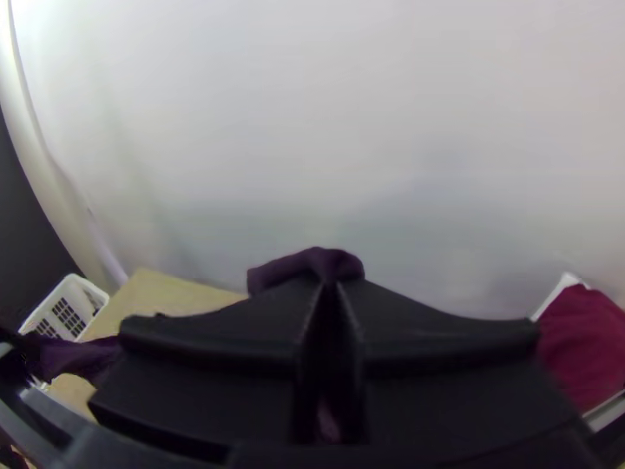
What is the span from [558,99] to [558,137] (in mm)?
55

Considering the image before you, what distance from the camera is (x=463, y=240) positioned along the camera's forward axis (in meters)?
0.442

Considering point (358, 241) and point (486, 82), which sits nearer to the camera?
point (486, 82)

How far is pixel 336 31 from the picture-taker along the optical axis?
30.6 centimetres

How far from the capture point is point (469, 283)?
19.30 inches

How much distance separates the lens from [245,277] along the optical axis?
71.4 cm

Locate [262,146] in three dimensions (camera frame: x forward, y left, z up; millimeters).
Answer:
(460, 82, 140)

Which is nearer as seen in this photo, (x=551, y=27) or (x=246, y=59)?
(x=551, y=27)

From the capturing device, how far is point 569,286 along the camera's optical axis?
284 millimetres

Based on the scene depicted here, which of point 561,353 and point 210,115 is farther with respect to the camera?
point 210,115

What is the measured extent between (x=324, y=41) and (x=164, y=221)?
0.584 m

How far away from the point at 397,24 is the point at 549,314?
1.312 ft

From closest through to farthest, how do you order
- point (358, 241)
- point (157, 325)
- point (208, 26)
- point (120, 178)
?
1. point (157, 325)
2. point (208, 26)
3. point (358, 241)
4. point (120, 178)

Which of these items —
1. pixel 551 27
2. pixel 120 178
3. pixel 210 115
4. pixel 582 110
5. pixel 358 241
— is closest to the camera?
pixel 551 27

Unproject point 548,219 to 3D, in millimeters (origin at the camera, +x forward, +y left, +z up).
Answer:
(361, -368, 12)

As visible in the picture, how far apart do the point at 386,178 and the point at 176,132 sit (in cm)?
39.0

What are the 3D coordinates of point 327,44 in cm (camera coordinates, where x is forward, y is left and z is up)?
(32.2, -1.6, 23.8)

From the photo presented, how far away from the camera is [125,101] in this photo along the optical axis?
486 millimetres

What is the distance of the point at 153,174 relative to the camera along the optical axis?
1.958ft

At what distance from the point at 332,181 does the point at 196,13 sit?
346 millimetres

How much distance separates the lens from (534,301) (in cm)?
45.9

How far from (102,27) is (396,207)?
0.678 meters

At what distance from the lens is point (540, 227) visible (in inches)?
14.77
